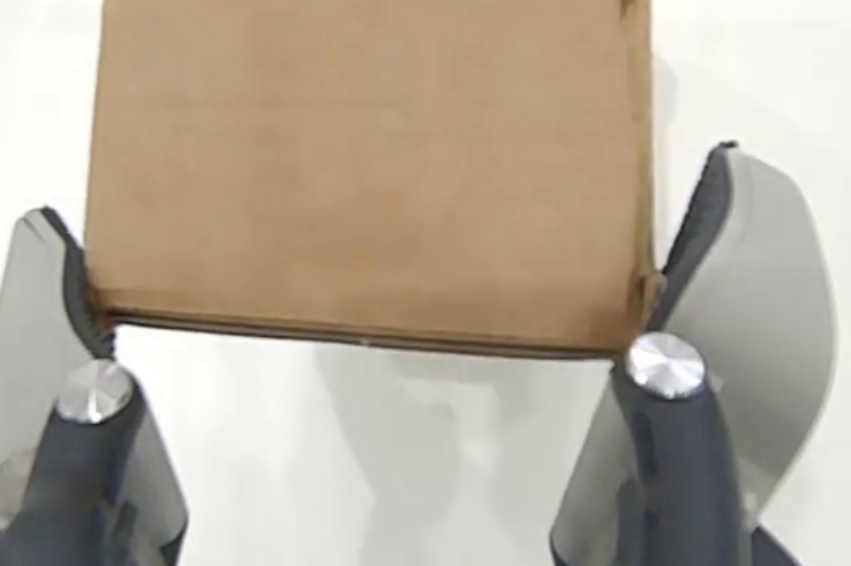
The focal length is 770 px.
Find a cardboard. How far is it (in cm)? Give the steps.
Position in the image: (375, 82)
Edges: (101, 52), (649, 56)
Span in the image = sqrt((649 - 101)**2 + (56 - 52)**2) = 548 px
Physical span ~ 7.8 cm
Distance from the camera = focal length * physical span / span in the image = 770 * 7.8 / 548 = 11.0 cm
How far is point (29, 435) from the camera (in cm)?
9.0
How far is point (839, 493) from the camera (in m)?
0.172
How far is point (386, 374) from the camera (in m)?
0.213
